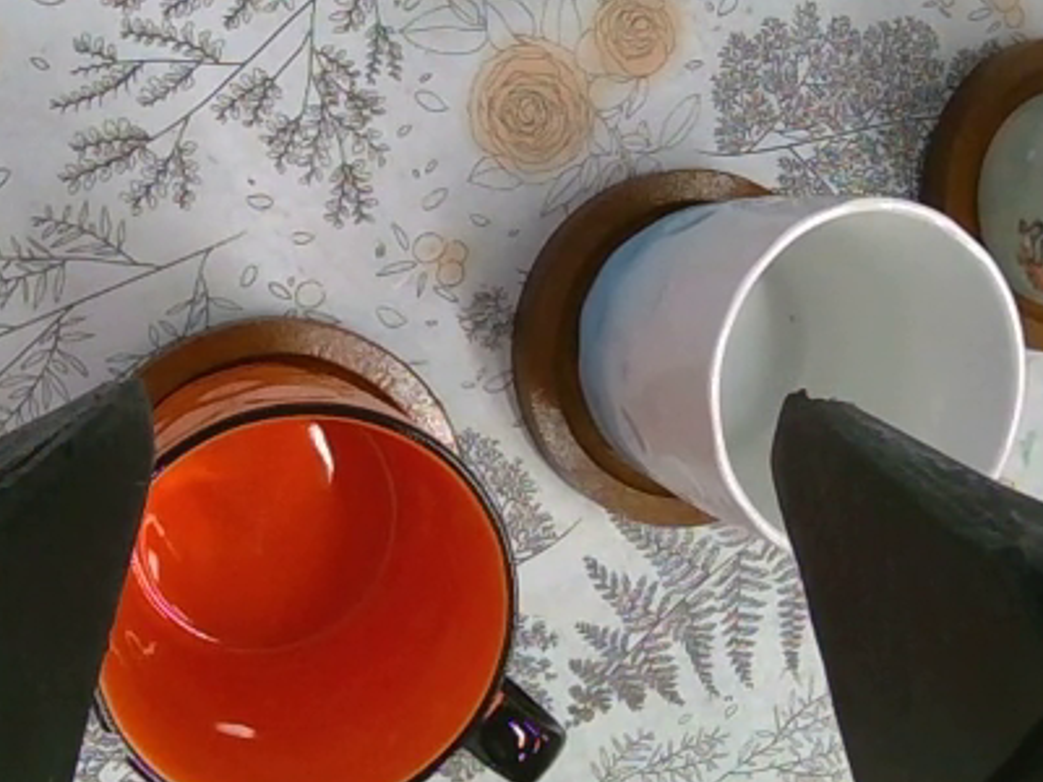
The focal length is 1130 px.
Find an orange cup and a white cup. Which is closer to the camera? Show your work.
Orange cup: pixel (303, 666), depth ≈ 29.0 cm
White cup: pixel (788, 306), depth ≈ 34.8 cm
Compare the depths: 29.0 < 34.8
Closer: orange cup
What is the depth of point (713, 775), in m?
0.365
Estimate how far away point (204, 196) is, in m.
0.304
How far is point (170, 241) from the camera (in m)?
0.302
